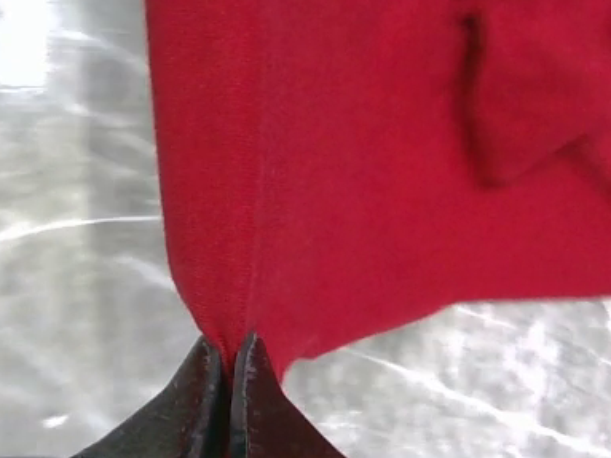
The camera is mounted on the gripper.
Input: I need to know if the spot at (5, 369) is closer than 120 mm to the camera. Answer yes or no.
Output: No
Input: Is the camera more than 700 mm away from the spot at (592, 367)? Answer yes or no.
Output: No
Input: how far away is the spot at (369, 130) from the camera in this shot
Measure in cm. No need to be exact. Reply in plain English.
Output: From the viewpoint of this photo, the spot at (369, 130) is 27 cm away.
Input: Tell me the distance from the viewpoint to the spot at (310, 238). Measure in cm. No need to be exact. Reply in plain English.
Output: The spot at (310, 238) has a depth from the camera of 26 cm.
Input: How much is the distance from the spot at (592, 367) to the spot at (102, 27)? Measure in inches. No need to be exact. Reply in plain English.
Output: As the crow flies, the spot at (592, 367) to the spot at (102, 27) is 11 in.
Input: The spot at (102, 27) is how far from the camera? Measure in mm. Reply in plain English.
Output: The estimated depth of the spot at (102, 27) from the camera is 264 mm.
